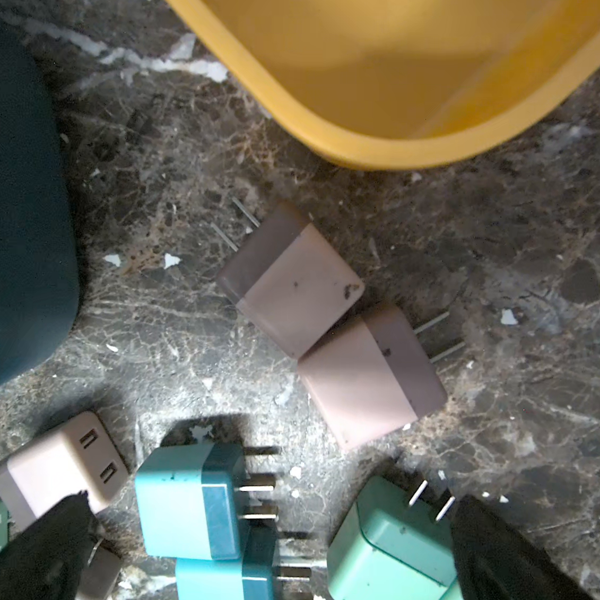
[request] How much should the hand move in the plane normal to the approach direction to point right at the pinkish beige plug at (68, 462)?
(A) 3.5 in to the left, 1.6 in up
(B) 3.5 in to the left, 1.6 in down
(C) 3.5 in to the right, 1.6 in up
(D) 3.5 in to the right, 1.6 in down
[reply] B
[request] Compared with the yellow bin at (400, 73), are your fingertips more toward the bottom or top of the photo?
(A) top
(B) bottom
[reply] B
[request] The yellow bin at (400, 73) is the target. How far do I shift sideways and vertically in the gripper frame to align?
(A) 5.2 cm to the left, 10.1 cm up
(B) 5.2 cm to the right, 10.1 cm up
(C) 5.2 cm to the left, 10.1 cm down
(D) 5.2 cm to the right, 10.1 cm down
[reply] B
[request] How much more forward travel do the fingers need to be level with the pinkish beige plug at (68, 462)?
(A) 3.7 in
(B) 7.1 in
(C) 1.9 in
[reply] C
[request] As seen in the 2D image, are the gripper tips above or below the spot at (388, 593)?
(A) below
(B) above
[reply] B
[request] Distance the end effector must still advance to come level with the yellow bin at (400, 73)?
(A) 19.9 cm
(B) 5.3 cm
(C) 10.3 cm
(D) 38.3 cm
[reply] C
